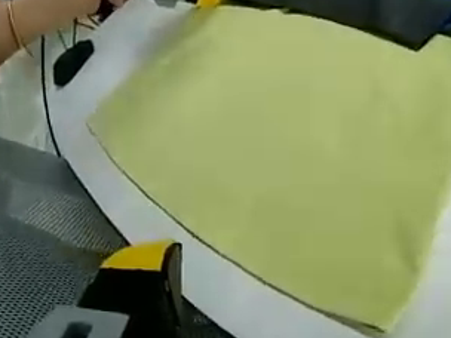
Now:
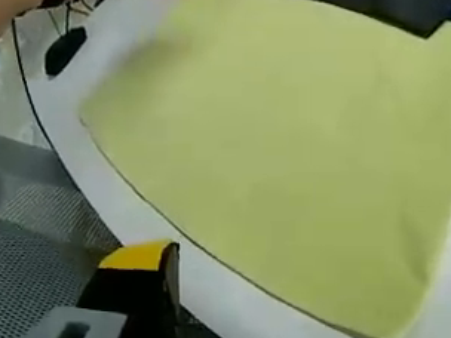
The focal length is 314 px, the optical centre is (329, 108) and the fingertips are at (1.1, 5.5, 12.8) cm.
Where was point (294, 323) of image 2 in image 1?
[292, 313]
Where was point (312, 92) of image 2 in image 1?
[311, 102]
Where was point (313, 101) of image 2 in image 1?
[312, 110]
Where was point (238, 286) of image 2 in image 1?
[239, 279]
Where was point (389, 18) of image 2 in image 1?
[383, 32]
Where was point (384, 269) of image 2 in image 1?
[379, 265]
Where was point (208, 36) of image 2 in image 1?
[214, 50]
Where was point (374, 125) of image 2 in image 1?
[368, 132]
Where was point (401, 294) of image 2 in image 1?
[394, 286]
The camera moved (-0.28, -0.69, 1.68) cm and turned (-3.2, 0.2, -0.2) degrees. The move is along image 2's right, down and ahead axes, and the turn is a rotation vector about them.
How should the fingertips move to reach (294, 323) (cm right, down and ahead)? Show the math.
Match in image 1: (292, 313)
Lens distortion: too large to triangulate
Depth ≈ 13.4 cm
Right of the camera ≈ -1.8 cm
Down from the camera ≈ 11.2 cm
From the fingertips = (right, down, depth) - fingertips = (-1.8, 11.2, 13.4) - (1.1, 5.5, 12.8) = (-2.9, 5.7, 0.6) cm
Between the fingers? no
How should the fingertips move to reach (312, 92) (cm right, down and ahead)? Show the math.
Match in image 1: (311, 102)
Lens distortion: small
Without the rotation = (311, 102) rotated by (3.2, -0.2, 0.2) degrees = (310, 84)
Disparity in y = 84 - 92 = -8 px, too small to triangulate
Depth ≈ 22.5 cm
Right of the camera = (x - centre x) × depth / focal length = (312 - 329) × 22.5 / 314 = -1.2 cm
Down from the camera = (y - centre y) × depth / focal length = (92 - 108) × 22.5 / 314 = -1.1 cm
From the fingertips = (right, down, depth) - fingertips = (-1.2, -1.1, 22.5) - (1.1, 5.5, 12.8) = (-2.3, -6.6, 9.7) cm
Between the fingers? no
